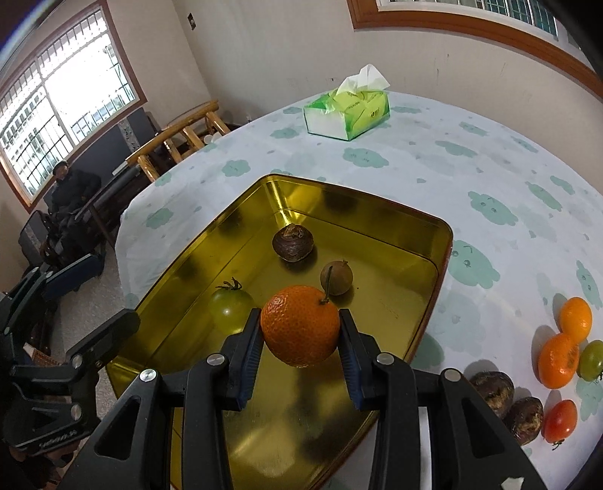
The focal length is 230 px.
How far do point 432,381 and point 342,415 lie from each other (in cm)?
8.0

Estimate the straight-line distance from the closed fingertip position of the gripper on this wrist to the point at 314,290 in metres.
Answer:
0.029

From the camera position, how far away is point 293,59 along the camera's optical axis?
0.891 metres

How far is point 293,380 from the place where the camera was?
143 mm

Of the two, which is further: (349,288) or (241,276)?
(241,276)

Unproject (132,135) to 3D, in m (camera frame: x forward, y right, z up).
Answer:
(1.628, -1.672, 1.199)

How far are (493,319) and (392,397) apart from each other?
0.140 metres

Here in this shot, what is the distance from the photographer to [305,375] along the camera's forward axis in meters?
0.143

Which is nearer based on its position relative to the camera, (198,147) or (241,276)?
(241,276)

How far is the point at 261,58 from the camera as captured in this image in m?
1.056

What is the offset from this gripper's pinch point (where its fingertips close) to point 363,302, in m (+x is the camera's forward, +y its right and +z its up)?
(0.037, 0.046, 0.002)

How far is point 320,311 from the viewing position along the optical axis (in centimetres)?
10.1

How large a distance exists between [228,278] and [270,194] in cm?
9.1

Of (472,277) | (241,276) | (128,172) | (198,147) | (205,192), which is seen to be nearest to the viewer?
(472,277)

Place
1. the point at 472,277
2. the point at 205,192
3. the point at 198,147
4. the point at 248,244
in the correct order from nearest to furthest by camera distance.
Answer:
1. the point at 472,277
2. the point at 248,244
3. the point at 205,192
4. the point at 198,147

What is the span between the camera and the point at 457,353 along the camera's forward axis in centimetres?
12.4

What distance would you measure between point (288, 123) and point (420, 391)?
19.41 inches

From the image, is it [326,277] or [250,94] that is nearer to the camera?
[326,277]

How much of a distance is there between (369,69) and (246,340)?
1.372 feet

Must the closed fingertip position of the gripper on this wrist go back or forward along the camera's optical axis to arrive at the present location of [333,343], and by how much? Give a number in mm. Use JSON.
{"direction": "back", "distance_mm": 29}

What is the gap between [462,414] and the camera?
0.146 ft

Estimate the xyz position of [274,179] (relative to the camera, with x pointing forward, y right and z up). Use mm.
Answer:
(210, -24, 73)

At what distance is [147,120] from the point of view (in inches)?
65.23

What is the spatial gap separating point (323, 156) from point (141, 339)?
31.2 centimetres

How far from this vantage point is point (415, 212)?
5.68 inches

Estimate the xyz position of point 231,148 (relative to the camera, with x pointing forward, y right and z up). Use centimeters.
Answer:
(40.9, -13.5, 21.2)

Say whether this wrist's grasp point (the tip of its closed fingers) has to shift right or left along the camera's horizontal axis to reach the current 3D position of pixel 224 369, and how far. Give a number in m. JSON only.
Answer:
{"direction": "left", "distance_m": 0.028}
